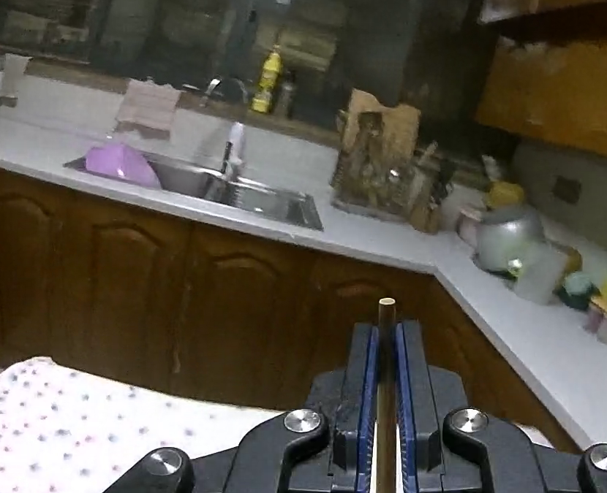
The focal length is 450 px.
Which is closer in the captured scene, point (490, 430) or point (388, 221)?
point (490, 430)

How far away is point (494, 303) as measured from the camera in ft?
3.58

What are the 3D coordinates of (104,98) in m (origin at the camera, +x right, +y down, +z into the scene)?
(-0.802, -0.554, 1.587)

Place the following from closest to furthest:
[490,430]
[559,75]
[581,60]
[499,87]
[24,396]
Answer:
[490,430], [24,396], [581,60], [559,75], [499,87]

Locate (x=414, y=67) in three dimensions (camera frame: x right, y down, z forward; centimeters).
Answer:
(45.4, -76.1, 177.0)

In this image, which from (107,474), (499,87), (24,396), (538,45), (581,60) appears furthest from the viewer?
(499,87)

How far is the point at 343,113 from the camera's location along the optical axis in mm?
1730

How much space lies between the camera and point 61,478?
0.38 metres

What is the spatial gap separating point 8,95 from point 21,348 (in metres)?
1.00

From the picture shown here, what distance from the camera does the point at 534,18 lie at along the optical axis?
1.28 meters

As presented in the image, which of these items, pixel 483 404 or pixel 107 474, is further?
pixel 483 404

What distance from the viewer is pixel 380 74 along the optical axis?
1.77 meters

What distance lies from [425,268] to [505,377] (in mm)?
505

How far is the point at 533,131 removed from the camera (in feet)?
4.40

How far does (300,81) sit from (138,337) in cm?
115.6

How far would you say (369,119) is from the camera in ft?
5.00

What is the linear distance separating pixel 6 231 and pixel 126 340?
1.649 ft

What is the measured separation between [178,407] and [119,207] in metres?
0.79

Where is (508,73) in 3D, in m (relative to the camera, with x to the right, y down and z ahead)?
(0.795, -0.689, 1.560)

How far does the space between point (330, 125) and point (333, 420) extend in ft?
5.90

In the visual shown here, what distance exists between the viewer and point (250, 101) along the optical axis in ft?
5.51

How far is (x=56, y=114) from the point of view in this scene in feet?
5.18

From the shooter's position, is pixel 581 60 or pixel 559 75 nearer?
pixel 581 60
